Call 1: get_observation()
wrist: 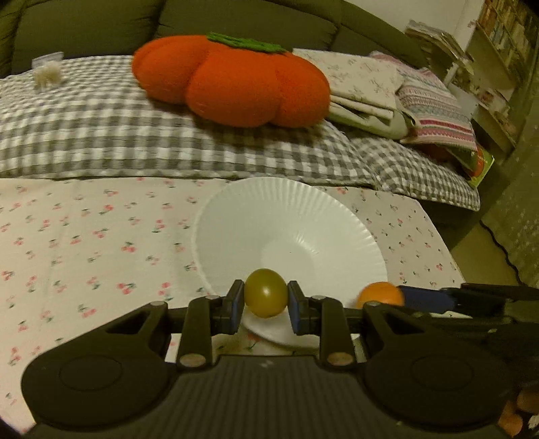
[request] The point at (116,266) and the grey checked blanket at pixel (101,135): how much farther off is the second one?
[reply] 0.052 m
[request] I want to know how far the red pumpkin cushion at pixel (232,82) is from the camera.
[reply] 0.284 m
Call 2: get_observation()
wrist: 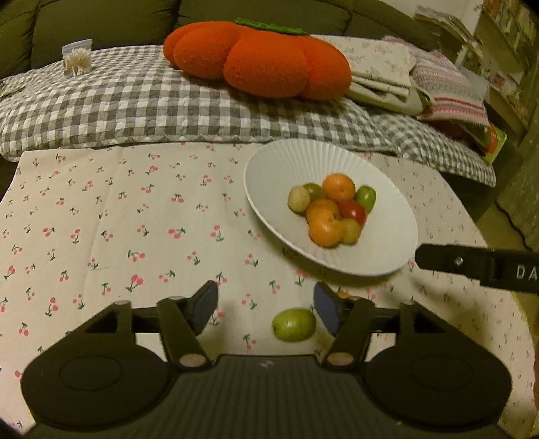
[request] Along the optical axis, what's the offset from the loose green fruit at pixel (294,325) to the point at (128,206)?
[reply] 0.065 m
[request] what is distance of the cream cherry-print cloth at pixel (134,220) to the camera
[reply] 0.237 m
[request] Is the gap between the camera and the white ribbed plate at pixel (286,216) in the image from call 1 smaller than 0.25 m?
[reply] no
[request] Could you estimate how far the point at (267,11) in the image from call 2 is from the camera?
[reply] 0.601 m
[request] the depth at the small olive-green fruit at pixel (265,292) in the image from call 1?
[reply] 0.138 m
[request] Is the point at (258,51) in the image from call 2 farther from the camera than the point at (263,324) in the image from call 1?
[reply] yes
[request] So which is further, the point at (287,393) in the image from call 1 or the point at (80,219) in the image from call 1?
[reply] the point at (80,219) in the image from call 1
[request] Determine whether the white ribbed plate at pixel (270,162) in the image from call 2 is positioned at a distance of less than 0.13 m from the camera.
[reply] no
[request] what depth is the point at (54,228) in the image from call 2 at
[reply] 0.201 m
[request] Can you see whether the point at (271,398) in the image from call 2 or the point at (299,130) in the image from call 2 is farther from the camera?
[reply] the point at (299,130) in the image from call 2
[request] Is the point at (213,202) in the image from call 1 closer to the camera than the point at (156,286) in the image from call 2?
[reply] no
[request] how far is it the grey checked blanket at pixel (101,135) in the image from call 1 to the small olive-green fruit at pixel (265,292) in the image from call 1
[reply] 0.304 m
